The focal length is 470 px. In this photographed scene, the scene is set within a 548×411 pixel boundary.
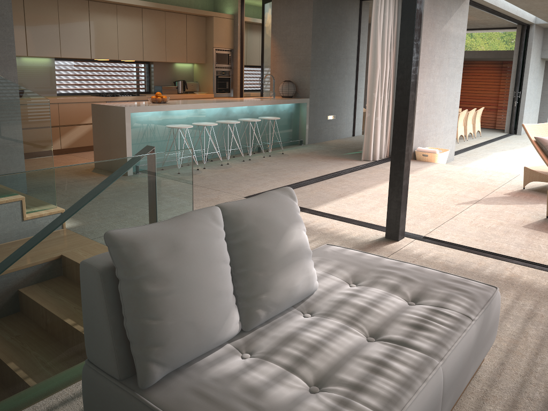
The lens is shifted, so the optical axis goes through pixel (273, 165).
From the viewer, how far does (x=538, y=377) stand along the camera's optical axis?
2.22m

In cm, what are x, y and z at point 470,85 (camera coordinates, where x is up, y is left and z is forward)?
(331, -806, 1943)

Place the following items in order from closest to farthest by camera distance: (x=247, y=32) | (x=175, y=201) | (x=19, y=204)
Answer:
(x=19, y=204), (x=175, y=201), (x=247, y=32)

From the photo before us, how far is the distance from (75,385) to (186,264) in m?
1.02

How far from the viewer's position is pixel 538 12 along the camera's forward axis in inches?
446

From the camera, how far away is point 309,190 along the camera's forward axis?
576 cm

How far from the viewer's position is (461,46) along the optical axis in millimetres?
9151

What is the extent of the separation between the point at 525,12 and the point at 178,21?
30.6 ft

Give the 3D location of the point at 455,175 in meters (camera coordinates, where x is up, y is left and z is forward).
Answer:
(-0.14, -2.62, 6.84)

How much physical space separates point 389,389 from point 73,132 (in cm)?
730

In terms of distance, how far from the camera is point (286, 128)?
9016 millimetres

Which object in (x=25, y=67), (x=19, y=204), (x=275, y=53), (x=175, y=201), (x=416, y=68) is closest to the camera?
(x=19, y=204)

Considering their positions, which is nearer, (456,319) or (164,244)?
(164,244)

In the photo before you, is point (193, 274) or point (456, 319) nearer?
point (193, 274)

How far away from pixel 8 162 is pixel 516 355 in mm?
3746

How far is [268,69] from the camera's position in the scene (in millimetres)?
10251

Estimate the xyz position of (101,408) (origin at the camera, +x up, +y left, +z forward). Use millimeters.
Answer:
(-814, 579, 1587)

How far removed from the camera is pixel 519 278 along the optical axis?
3.31m

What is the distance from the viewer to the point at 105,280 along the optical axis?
1525 millimetres

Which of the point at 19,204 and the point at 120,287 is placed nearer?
the point at 120,287

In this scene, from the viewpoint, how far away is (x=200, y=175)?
6.32 m

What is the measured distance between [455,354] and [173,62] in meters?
8.99

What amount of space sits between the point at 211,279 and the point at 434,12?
754 cm
